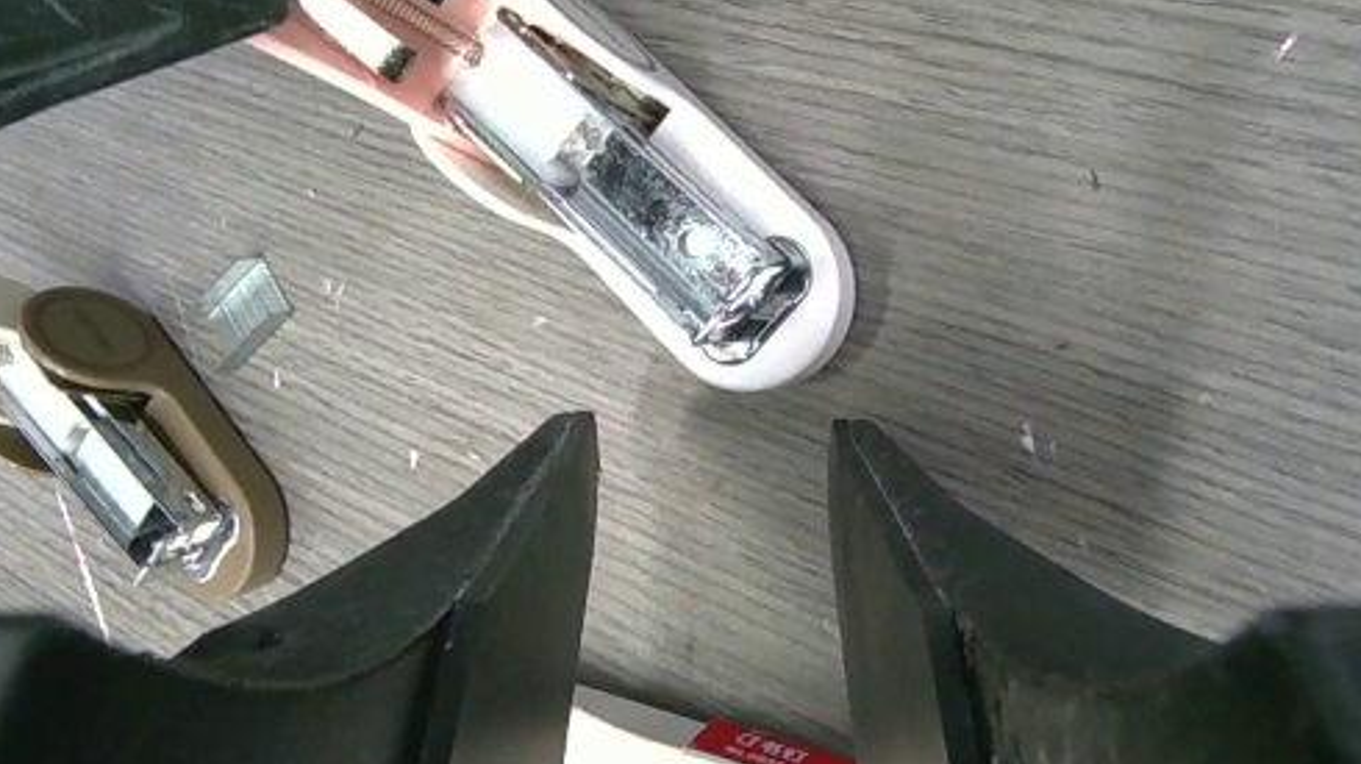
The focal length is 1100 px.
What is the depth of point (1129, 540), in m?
0.136
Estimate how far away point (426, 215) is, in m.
0.183
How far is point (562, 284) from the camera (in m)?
0.172
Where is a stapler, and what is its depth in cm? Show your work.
Location: (65, 376)
Edges: (29, 466), (129, 306)
Apparent size = sqrt((129 - 29)^2 + (466 - 306)^2) = 189 px
Physical size ≈ 3.5 cm
Distance = focal length * physical size / apparent size = 1100 * 3.5 / 189 = 20.4 cm
